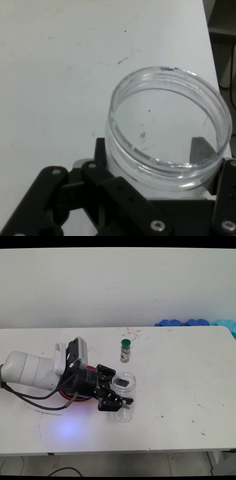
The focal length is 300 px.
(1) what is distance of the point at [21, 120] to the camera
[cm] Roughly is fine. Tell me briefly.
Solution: Close to 37 cm.
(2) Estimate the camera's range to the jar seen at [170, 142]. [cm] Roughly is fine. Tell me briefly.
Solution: The camera is 37 cm from the jar seen at [170, 142].
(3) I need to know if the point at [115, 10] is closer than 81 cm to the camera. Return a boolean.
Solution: true
